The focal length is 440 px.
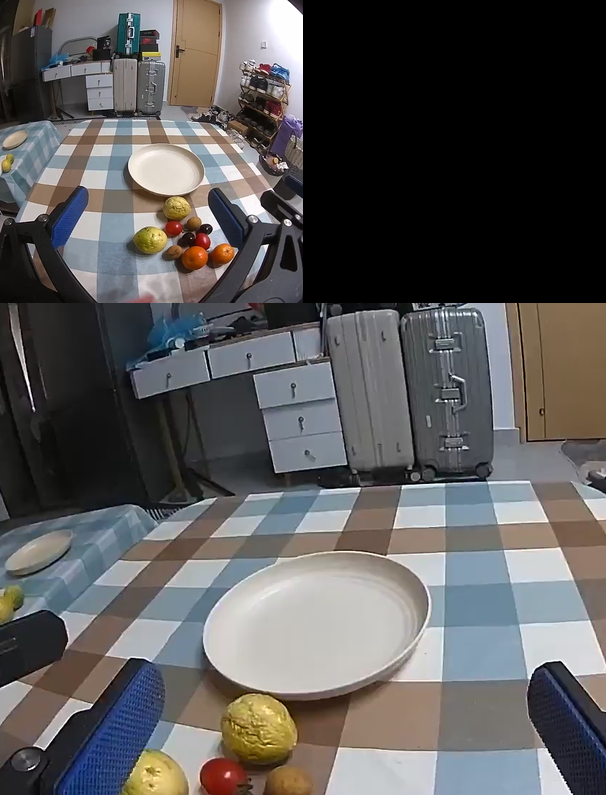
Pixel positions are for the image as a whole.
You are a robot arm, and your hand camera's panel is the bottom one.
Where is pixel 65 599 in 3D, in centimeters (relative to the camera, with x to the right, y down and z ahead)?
(-49.8, 10.5, 82.2)

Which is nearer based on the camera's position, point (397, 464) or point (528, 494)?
point (528, 494)

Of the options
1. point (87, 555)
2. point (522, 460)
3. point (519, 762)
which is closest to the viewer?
point (519, 762)

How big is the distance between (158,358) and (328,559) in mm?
1869

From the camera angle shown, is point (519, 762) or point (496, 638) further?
point (496, 638)

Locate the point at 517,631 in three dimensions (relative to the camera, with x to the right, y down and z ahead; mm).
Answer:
(176, 69, 331)

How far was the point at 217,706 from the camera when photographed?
32.8 centimetres

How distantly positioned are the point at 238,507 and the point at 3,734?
1.626 ft

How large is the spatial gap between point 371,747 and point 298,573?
223mm

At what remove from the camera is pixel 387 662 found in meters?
0.332

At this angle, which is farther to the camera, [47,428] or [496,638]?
[47,428]

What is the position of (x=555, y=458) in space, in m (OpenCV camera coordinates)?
(1.268, -0.460, 1.928)

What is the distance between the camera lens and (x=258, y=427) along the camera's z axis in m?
2.374

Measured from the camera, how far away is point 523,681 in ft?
0.926

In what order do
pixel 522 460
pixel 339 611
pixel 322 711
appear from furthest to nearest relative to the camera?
pixel 522 460 → pixel 339 611 → pixel 322 711

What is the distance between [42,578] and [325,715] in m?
0.801

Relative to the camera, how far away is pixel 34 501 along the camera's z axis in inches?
99.15

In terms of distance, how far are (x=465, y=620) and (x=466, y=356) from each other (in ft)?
5.174

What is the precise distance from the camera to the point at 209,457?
2501 mm

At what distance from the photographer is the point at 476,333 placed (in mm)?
1531

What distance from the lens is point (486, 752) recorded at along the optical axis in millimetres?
240

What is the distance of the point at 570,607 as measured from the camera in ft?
1.104

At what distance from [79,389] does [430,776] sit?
7.796 ft
